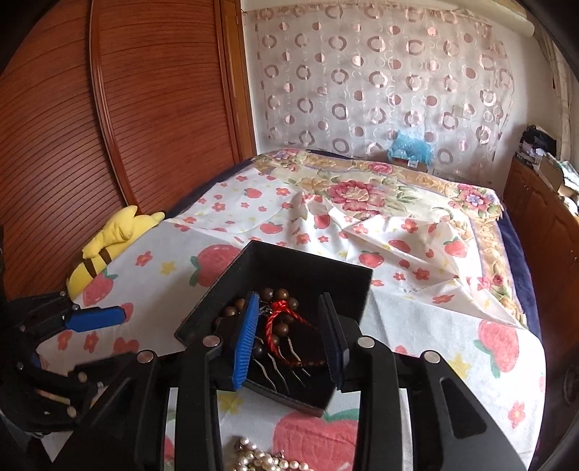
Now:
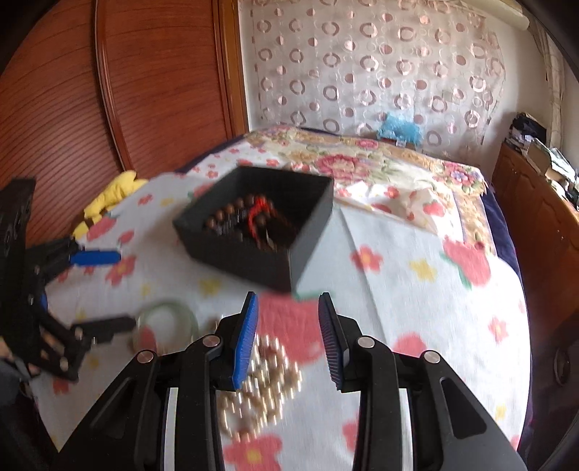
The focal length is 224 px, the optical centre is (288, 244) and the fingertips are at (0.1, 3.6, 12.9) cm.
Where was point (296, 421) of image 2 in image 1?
out of view
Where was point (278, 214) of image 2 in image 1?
[304, 319]
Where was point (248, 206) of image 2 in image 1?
[265, 302]
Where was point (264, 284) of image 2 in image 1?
[290, 407]
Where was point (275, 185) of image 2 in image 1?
[295, 266]
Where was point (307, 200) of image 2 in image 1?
[334, 287]
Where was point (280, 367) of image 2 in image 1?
out of view
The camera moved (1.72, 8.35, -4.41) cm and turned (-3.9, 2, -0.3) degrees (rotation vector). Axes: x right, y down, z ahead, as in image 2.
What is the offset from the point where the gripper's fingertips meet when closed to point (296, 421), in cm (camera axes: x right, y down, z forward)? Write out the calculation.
Same point in image 1: out of view, so can't triangulate
Estimated depth ≈ 12.0 cm
Right of the camera ≈ 0.6 cm
Down from the camera ≈ 12.5 cm
Offset = (right, down, depth) - fingertips = (0.6, 12.5, 12.0) - (0.1, 3.6, 12.9) = (0.5, 8.9, -0.9) cm
Would closing now pinch that exact spot? no
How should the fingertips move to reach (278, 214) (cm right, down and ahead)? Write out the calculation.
Same point in image 1: (304, 319)
Lens distortion: small
With the camera's turn undone = (304, 319) rotated by (3.9, -2, 0.3) degrees = (296, 302)
Disparity in y = 302 - 214 = 88 px
Pixels from centre = 302 - 244 = 58 px
Depth = (focal length × move down - pixels from centre × move ahead) / disparity = (224 × 8.35 - 58 × (-4.41)) / 88 = (1870.4 - (-255.78)) / 88 = 2126.18 / 88 = 24.2 cm
Right of the camera = (x - centre x) × depth / focal length = (278 - 288) × 24.2 / 224 = -1.1 cm
Down from the camera = (y - centre y) × depth / focal length = (214 - 244) × 24.2 / 224 = -3.2 cm
Offset = (right, down, depth) - fingertips = (-1.1, -3.2, 24.2) - (0.1, 3.6, 12.9) = (-1.2, -6.8, 11.3) cm
Would closing now pinch that exact spot? no
